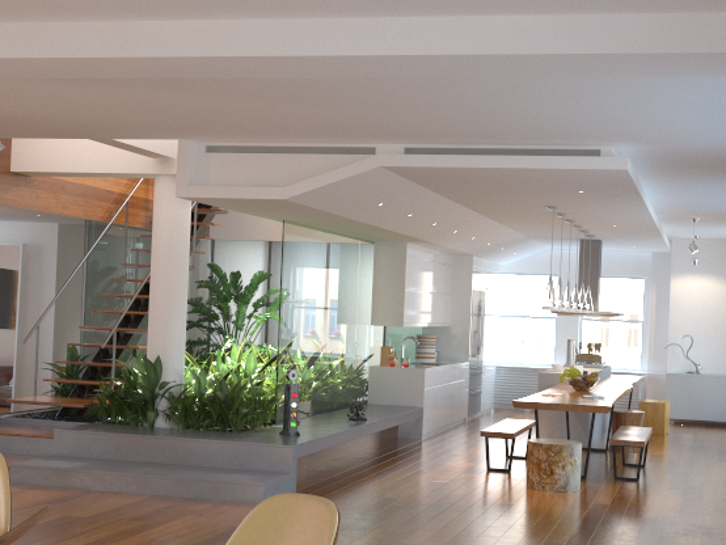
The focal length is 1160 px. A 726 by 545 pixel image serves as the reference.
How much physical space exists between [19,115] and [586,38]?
15.2 feet

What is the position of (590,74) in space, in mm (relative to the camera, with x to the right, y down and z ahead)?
(1074, -937, 5450)

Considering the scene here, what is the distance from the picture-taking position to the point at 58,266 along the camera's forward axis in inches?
562

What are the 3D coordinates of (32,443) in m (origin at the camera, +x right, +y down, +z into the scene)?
(-2.74, 1.43, 9.87)

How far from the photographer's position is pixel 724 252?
16801mm

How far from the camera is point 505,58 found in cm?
522

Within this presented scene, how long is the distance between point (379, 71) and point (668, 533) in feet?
13.5

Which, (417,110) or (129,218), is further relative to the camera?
(129,218)

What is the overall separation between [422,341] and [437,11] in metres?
10.2

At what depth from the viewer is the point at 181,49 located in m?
5.59

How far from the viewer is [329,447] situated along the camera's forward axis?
397 inches

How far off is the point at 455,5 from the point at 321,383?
24.1 ft

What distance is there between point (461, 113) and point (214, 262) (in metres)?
6.81

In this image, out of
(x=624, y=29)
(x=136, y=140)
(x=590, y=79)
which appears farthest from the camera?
(x=136, y=140)

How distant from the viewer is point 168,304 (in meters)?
10.3

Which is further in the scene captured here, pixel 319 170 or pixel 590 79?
pixel 319 170

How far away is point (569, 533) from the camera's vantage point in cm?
779

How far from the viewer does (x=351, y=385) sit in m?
13.0

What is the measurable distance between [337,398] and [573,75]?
294 inches

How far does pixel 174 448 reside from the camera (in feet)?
31.1

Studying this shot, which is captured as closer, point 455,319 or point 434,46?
point 434,46

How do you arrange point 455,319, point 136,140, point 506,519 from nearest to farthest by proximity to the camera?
point 506,519
point 136,140
point 455,319

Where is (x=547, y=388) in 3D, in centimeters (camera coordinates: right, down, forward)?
(211, 133, 1316)
